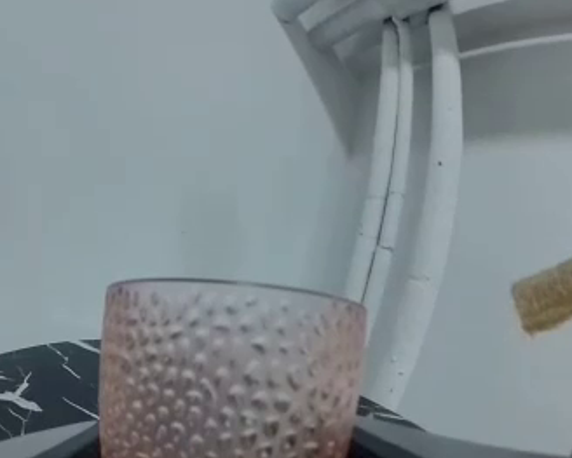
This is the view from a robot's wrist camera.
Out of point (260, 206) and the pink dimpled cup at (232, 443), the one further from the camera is point (260, 206).
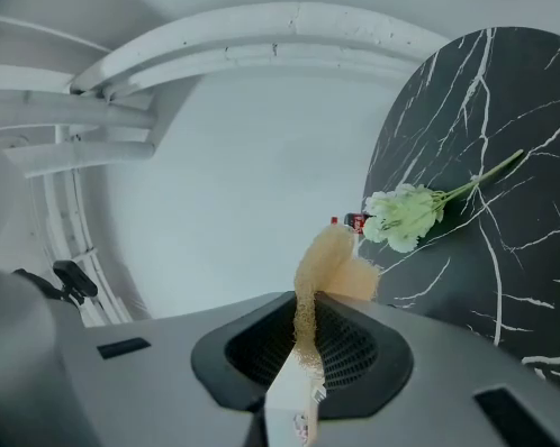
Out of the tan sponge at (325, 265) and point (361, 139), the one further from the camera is point (361, 139).
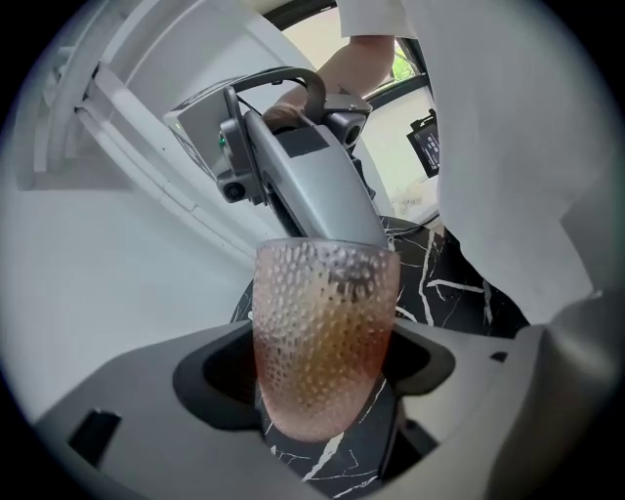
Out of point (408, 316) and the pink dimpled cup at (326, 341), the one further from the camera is point (408, 316).
